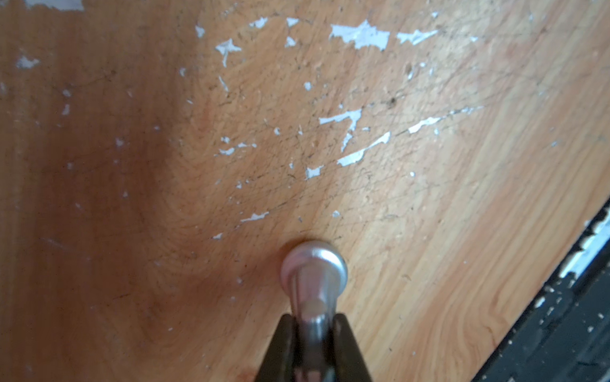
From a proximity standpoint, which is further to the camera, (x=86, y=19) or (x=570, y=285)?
(x=570, y=285)

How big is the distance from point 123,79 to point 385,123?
0.323ft

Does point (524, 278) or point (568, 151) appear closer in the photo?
point (568, 151)

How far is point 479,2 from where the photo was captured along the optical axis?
0.09 metres

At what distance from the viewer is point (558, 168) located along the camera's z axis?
0.11 metres

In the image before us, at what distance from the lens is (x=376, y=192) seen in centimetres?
11.3

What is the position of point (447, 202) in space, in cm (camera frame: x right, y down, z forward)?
(6.1, 0.4, 11.5)

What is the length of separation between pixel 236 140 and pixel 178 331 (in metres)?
0.10

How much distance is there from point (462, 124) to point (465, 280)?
7.0 centimetres

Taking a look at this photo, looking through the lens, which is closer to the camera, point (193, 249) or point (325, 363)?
point (325, 363)

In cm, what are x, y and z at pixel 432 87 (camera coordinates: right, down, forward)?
(4.8, -3.7, 9.9)

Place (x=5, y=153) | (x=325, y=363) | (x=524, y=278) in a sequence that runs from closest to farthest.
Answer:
(x=325, y=363), (x=5, y=153), (x=524, y=278)

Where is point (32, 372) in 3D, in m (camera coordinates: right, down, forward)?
(-0.137, 0.085, 0.146)

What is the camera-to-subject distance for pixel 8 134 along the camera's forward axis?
0.10 metres

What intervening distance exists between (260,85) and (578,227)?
0.15m

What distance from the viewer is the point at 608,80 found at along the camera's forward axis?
9.8 cm

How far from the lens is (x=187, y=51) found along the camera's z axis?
0.10 meters

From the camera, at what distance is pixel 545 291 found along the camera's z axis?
13.3 centimetres

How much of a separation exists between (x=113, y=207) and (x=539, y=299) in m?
0.20

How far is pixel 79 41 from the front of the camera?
0.308 feet

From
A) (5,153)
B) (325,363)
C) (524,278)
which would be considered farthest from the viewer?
(524,278)

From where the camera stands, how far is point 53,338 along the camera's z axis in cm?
13.9

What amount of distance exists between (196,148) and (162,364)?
0.360 feet
